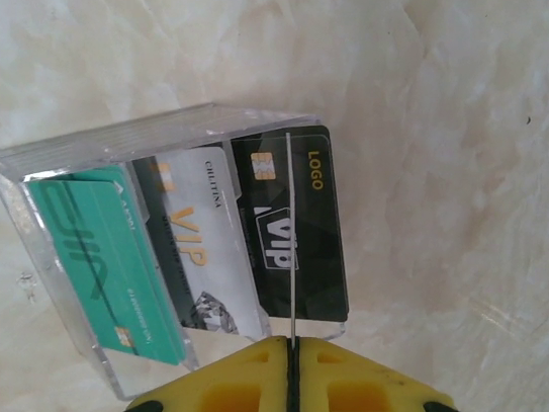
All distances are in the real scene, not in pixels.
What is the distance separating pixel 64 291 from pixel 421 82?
0.220m

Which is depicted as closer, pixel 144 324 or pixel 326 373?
pixel 326 373

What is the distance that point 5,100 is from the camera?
157 mm

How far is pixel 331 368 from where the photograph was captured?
0.073 metres

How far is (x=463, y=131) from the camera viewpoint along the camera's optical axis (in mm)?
256

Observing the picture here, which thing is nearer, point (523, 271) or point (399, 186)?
point (399, 186)

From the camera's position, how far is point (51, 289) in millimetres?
187

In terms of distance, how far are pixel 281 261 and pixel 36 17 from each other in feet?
0.436

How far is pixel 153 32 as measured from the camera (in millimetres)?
169

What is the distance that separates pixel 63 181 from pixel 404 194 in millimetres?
193

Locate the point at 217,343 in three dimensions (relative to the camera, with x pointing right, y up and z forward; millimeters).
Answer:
(-33, -81, 234)

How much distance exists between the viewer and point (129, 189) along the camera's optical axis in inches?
5.38

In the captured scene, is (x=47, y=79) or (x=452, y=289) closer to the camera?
(x=47, y=79)

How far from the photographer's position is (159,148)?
0.469ft

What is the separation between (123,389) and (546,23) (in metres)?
0.346

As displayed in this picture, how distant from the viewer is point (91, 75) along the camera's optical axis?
16.5cm

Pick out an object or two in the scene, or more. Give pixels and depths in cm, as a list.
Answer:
- teal card [101,263]: 15.9 cm
- grey card [197,255]: 16.1 cm
- thin credit card [290,234]: 16.1 cm
- black card [317,249]: 16.0 cm

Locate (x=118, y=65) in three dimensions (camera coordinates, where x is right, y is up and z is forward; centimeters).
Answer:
(-6.5, 5.9, 16.8)
